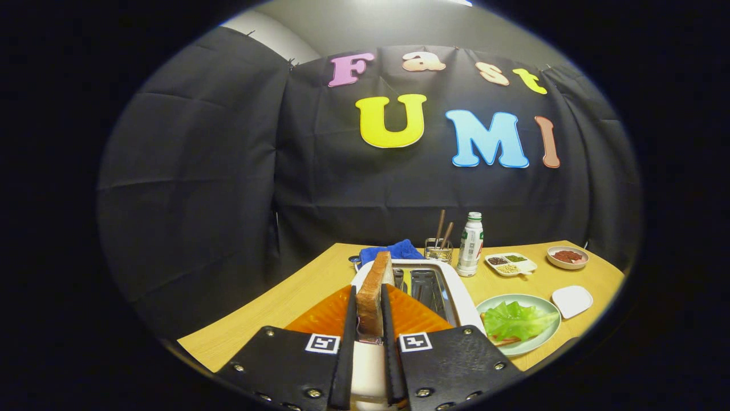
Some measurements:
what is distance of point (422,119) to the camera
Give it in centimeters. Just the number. 69.2
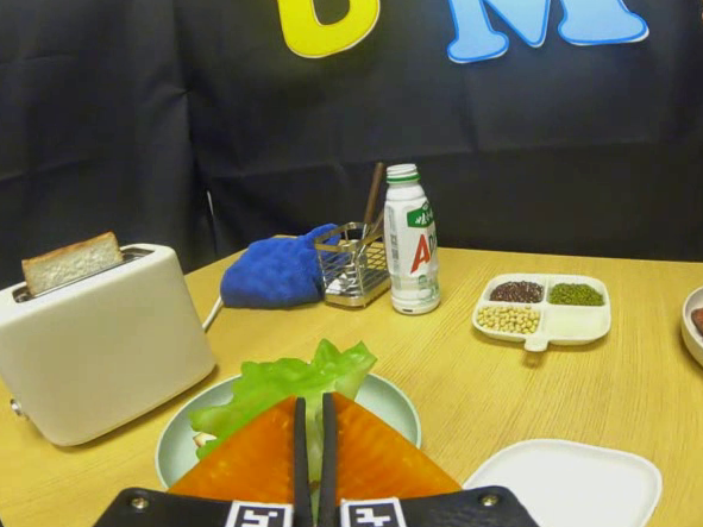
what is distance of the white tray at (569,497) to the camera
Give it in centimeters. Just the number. 17.7
